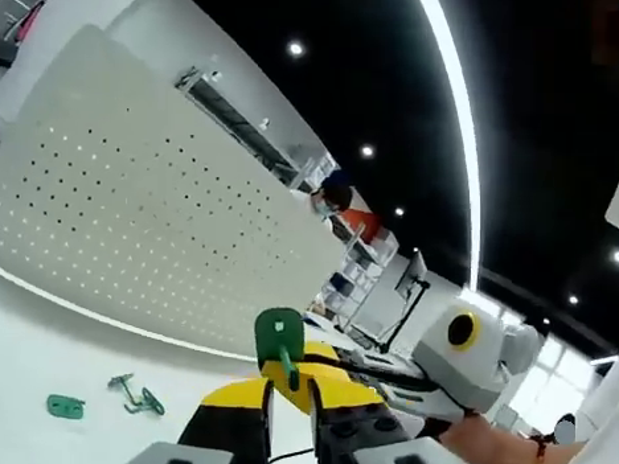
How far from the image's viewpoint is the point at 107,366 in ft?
0.896

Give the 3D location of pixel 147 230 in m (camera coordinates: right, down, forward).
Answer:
(-0.241, -0.004, 0.367)

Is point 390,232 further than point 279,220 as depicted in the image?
Yes

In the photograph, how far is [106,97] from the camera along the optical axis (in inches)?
10.23

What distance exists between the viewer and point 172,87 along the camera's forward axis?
0.317 m

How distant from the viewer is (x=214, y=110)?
2.471 m

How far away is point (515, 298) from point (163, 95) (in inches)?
245.64

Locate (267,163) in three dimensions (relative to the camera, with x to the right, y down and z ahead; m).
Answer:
(-0.495, -0.837, 3.295)

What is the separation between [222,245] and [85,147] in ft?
0.923

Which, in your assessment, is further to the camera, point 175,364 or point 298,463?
point 175,364

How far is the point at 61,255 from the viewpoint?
28.1 centimetres

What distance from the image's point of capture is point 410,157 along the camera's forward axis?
11.397 ft

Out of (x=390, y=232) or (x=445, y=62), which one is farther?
(x=390, y=232)

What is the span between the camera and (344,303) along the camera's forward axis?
15.505 feet

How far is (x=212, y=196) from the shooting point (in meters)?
0.422

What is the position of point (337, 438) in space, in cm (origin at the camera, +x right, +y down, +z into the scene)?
(0.9, 5.4, 5.9)

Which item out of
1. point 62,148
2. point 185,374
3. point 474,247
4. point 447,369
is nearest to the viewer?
point 447,369

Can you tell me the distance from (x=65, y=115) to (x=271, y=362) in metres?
0.375

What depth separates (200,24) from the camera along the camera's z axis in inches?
83.22

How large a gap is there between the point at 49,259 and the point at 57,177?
0.121 m

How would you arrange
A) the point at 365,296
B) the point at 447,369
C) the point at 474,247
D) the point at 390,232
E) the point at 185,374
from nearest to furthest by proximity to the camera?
the point at 447,369 → the point at 185,374 → the point at 474,247 → the point at 365,296 → the point at 390,232

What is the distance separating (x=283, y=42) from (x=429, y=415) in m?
3.295

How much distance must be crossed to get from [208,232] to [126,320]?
8.46 inches
